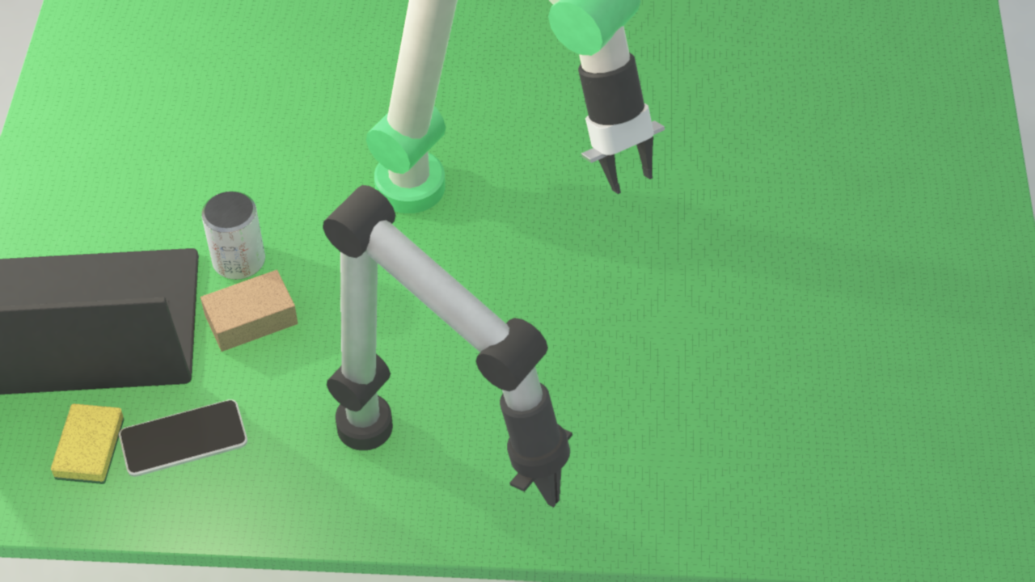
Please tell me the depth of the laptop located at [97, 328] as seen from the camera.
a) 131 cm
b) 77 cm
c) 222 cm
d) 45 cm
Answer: c)
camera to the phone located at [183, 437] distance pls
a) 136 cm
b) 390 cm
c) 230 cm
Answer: c)
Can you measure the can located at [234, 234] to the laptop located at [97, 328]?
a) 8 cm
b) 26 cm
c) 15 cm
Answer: b)
